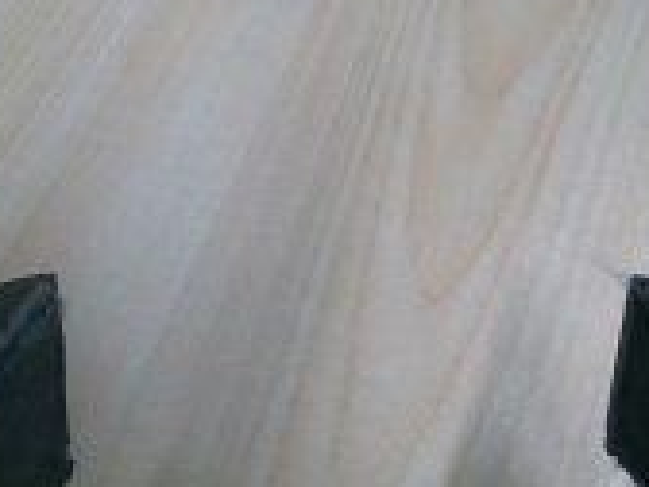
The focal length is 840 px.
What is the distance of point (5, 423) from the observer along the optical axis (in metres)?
0.078

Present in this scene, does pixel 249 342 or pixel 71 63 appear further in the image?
pixel 71 63

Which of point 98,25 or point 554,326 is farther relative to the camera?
point 98,25

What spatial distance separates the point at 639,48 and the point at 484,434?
86mm

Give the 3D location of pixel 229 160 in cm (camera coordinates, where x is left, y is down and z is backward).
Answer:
(1.7, -1.5, -15.0)

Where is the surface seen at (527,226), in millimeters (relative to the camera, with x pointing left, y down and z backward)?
(-34, -3, -145)

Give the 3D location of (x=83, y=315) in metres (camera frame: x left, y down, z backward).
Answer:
(0.039, 0.012, -0.133)

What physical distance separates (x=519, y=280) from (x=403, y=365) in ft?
0.082

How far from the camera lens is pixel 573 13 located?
0.171m

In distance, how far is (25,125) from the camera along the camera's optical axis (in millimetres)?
153

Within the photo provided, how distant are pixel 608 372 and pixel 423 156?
0.159ft

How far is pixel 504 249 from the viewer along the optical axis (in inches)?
5.60

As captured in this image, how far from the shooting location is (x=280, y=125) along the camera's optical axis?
0.154m

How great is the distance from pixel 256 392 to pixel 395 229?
3.7 centimetres

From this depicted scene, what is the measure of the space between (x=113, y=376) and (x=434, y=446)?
5.0cm

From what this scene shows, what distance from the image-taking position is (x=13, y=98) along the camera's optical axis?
15.6 centimetres

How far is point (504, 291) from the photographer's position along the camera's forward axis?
0.138m

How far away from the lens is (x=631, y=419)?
0.095 meters

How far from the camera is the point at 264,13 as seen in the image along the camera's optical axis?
6.65 inches

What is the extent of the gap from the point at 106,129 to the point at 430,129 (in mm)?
59
